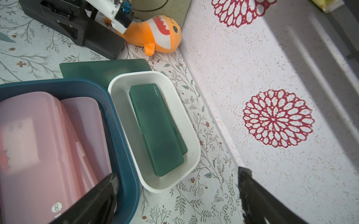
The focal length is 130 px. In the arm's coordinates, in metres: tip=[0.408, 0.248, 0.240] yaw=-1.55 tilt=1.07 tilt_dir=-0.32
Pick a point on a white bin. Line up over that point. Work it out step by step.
White bin: pixel (120, 83)
Going straight down, the gripper lands at: (125, 183)
Gap right in the picture ≈ -0.054 m
Gap up in the picture ≈ 0.183 m
Picture right, in the arm's axes = (cos(yaw), sin(yaw)) = (cos(-1.55), sin(-1.55)) = (0.021, -1.000)
Picture up, in the arm's axes = (-sin(yaw), cos(yaw)) = (1.000, 0.021)
Move = gap right * picture right + gap up * picture up = -0.054 * (0.021, -1.000) + 0.183 * (1.000, 0.021) = (0.182, 0.058) m
Target = tip + move = (0.408, 0.248) + (0.182, 0.058) = (0.590, 0.306) m
Distance to move = sqrt(0.182^2 + 0.058^2) = 0.191 m
Already lined up (within 0.02 m)? 0.191 >= 0.02, so no
